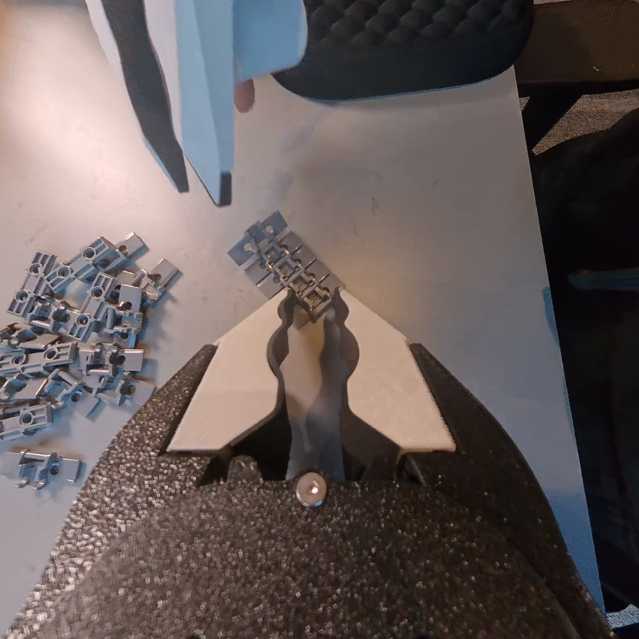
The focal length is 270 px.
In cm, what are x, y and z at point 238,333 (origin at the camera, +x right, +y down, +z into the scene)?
(-3.0, 0.5, 10.1)

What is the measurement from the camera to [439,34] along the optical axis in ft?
0.546

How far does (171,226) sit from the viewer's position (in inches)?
6.45

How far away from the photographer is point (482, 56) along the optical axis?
17.4 centimetres

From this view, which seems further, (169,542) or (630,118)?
(630,118)

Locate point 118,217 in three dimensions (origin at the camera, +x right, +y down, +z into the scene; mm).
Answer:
(-123, -62, 164)

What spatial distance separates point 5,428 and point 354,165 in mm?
242

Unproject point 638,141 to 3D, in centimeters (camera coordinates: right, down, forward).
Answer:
(17.4, -9.7, 14.6)

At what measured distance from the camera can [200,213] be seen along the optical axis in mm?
166

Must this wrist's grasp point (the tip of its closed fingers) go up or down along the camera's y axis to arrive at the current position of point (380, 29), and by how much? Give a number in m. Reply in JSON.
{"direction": "up", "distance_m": 0.165}

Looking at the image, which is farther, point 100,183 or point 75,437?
point 100,183

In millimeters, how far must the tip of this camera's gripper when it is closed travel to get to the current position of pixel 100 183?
154

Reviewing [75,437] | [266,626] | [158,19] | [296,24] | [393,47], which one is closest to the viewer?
[266,626]

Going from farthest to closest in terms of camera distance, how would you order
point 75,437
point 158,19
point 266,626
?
point 75,437 → point 158,19 → point 266,626

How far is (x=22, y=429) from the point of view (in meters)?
0.135

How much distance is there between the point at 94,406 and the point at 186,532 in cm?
13.9

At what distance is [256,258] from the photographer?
0.529 ft

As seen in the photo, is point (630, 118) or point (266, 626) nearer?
point (266, 626)

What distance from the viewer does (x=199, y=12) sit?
7.2cm

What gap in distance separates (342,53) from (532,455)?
0.259m

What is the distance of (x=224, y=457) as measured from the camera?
0.062m

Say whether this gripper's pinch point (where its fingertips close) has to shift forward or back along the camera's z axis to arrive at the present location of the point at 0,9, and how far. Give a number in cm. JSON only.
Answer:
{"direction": "forward", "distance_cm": 3.2}

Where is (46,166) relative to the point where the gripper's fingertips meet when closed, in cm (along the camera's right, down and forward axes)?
(-17.1, -8.1, 1.5)

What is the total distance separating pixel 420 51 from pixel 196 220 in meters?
0.175

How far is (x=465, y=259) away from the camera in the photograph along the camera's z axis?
165 millimetres

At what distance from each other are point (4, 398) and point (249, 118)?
0.688 ft

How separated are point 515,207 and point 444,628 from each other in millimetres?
207
